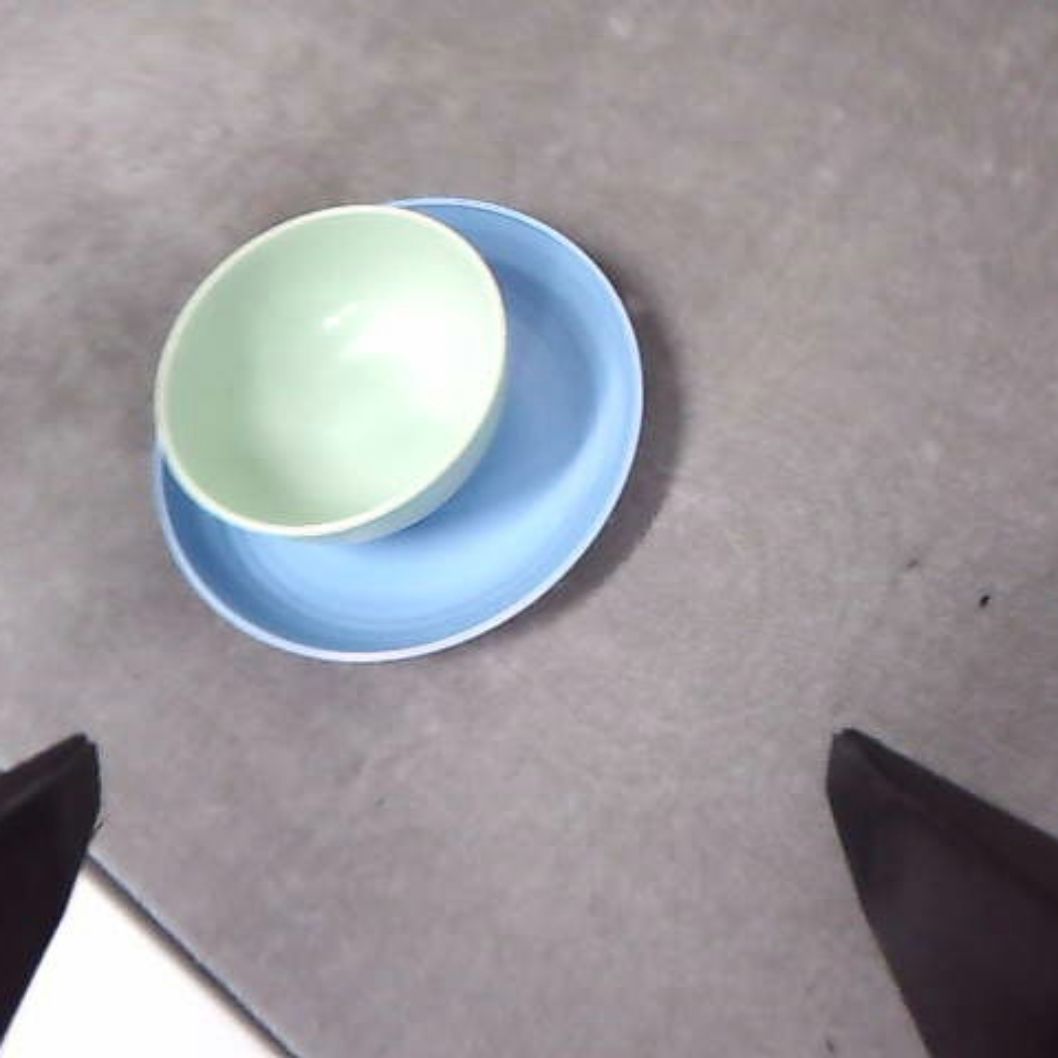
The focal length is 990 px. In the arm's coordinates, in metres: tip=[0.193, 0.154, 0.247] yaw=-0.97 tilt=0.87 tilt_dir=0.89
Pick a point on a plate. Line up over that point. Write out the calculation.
Plate: pixel (569, 452)
Where the gripper would land: (680, 916)
Gap right in the image ≈ -0.026 m
Gap up in the image ≈ 0.165 m
Image right, in the arm's axes = (cos(yaw), sin(yaw)) = (cos(-0.97), sin(-0.97)) = (0.565, -0.825)
Image up, in the arm's axes = (-sin(yaw), cos(yaw)) = (0.825, 0.565)
Move = gap right · image right + gap up · image up = -0.026 · (0.565, -0.825) + 0.165 · (0.825, 0.565) = (0.121, 0.115) m
Goal = tip + move = (0.193, 0.154) + (0.121, 0.115) = (0.314, 0.269) m
Length of the move = √(0.121² + 0.115²) = 0.167 m
Lined up already (within 0.02 m)? 0.167 ≥ 0.02, so no
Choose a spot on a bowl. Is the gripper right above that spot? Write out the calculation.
Bowl: pixel (329, 364)
Where the gripper would land: (680, 916)
Gap right in the image ≈ -0.124 m
Gap up in the image ≈ 0.216 m
Image right, in the arm's axes = (cos(yaw), sin(yaw)) = (cos(-0.97), sin(-0.97)) = (0.565, -0.825)
Image up, in the arm's axes = (-sin(yaw), cos(yaw)) = (0.825, 0.565)
Move = gap right · image right + gap up · image up = -0.124 · (0.565, -0.825) + 0.216 · (0.825, 0.565) = (0.108, 0.224) m
Goal = tip + move = (0.193, 0.154) + (0.108, 0.224) = (0.301, 0.378) m
Length of the move = √(0.108² + 0.224²) = 0.249 m
Lined up (within 0.02 m)? 0.249 ≥ 0.02, so no
